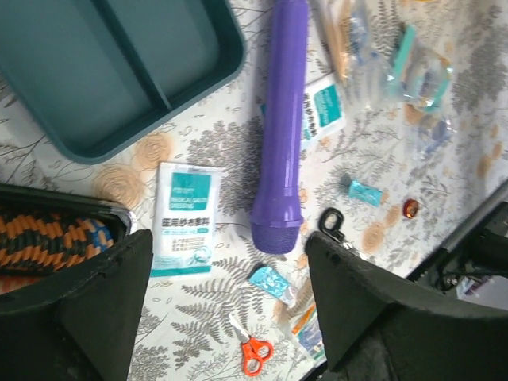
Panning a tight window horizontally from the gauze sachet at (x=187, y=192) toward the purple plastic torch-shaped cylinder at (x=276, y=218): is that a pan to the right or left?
right
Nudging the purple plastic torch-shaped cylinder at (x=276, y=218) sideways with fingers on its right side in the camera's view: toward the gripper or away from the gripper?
toward the gripper
